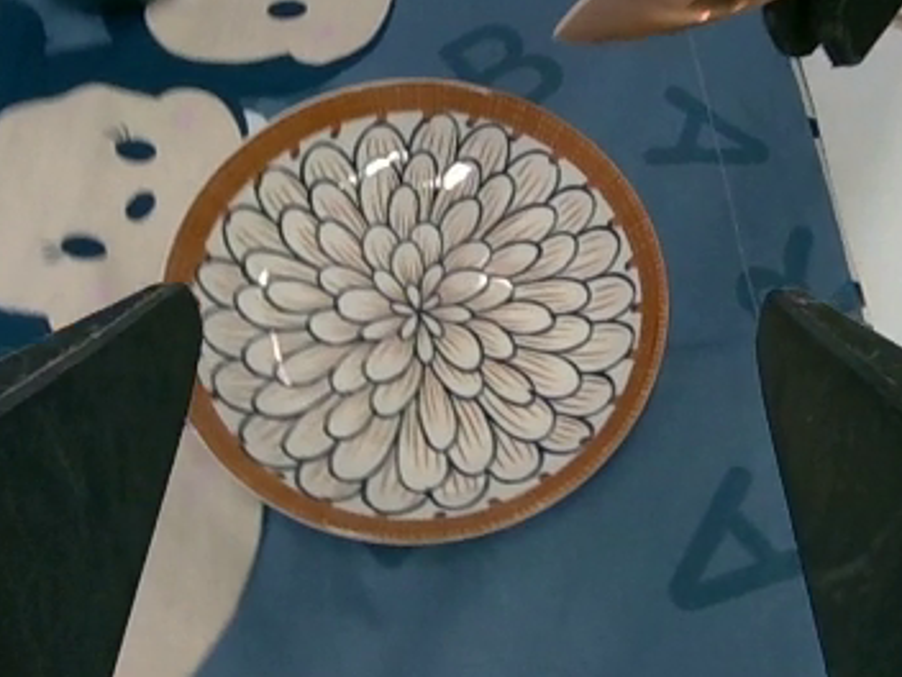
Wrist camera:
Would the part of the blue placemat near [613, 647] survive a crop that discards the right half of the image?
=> no
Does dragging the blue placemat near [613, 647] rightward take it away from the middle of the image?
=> yes
